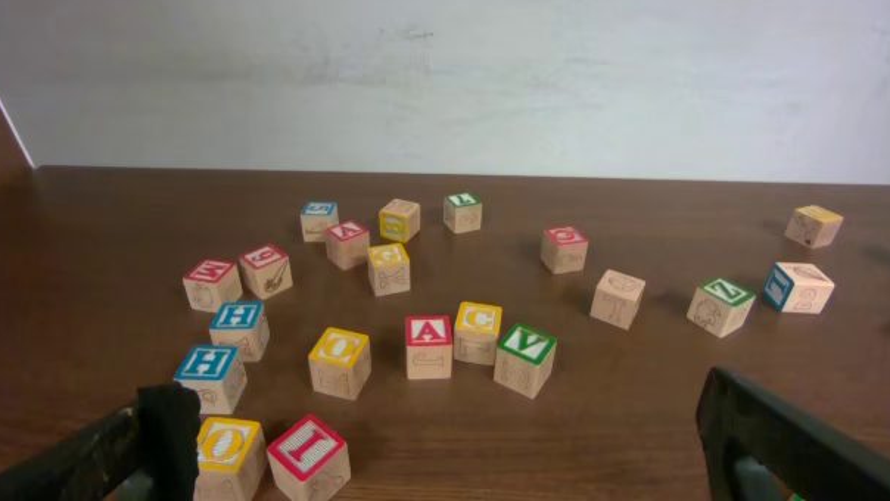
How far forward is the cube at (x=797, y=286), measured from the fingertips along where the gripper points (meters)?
about 0.248 meters
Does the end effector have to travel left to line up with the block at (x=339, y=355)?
yep
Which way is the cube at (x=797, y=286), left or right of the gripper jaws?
right
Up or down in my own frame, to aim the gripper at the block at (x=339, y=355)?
down
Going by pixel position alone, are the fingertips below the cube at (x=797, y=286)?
yep
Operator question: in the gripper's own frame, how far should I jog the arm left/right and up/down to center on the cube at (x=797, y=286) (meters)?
right 0.287 meters / down 0.127 meters
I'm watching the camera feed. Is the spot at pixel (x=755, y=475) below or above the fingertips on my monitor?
below
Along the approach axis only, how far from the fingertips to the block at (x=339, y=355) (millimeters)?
about 165 millimeters
